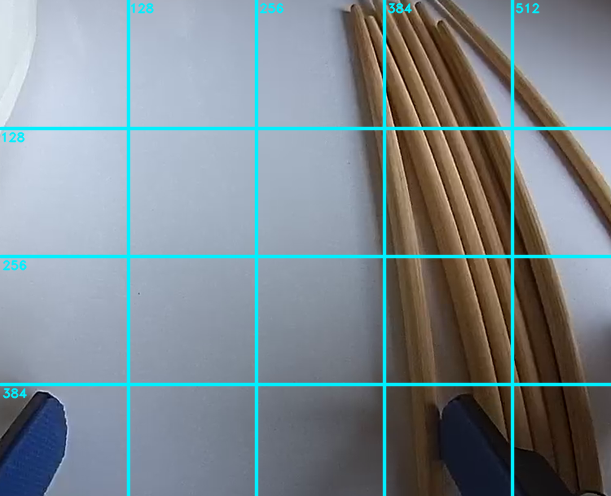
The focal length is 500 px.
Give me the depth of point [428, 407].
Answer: Maybe 0.122 metres.
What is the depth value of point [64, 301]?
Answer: Depth: 0.126 metres.
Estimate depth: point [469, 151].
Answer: 0.161 metres.
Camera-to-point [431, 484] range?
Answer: 0.112 metres, roughly.
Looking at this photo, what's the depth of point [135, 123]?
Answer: 0.155 metres, roughly.
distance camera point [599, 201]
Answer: Approximately 0.161 metres.
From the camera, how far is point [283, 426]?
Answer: Around 0.118 metres.
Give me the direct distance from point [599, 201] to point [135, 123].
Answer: Roughly 0.167 metres in a straight line.
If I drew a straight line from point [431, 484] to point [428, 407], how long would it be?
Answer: It's about 0.020 metres.
